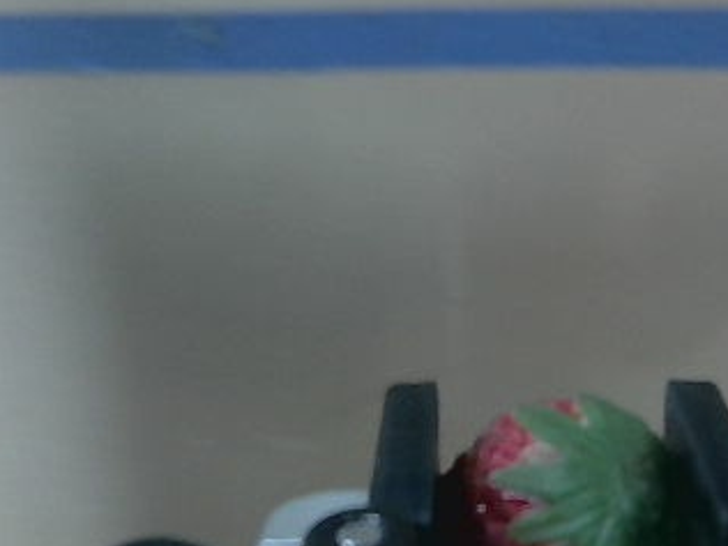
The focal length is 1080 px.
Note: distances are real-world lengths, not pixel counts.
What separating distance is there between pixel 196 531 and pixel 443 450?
4.6 centimetres

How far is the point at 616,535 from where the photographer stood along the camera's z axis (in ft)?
0.443

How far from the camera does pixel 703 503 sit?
0.130 metres

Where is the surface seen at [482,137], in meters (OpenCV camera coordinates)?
(0.019, -0.022, 0.170)

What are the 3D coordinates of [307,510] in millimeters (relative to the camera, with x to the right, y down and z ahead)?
(-6, 26, 123)

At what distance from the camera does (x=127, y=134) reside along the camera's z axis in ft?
0.582

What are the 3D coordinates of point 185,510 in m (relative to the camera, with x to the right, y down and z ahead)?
(-0.031, 0.041, 0.195)

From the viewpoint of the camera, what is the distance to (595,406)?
0.146 metres

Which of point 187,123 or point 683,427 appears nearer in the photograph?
point 683,427

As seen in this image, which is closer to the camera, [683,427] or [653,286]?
[683,427]

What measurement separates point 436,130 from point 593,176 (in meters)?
0.026

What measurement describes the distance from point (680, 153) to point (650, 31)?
0.020 meters

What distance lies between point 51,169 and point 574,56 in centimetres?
8.6

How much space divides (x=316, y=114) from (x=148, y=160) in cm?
2.9

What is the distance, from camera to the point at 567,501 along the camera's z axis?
136mm

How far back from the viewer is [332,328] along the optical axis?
18.2 cm

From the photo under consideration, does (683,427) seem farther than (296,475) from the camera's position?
No

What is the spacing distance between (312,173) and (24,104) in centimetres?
4.7

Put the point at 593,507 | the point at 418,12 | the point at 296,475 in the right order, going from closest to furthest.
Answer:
the point at 593,507
the point at 418,12
the point at 296,475

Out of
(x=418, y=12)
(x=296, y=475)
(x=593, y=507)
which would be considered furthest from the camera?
(x=296, y=475)

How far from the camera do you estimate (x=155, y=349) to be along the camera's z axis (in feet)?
0.614

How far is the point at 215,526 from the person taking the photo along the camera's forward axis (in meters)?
0.195

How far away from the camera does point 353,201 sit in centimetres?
17.6
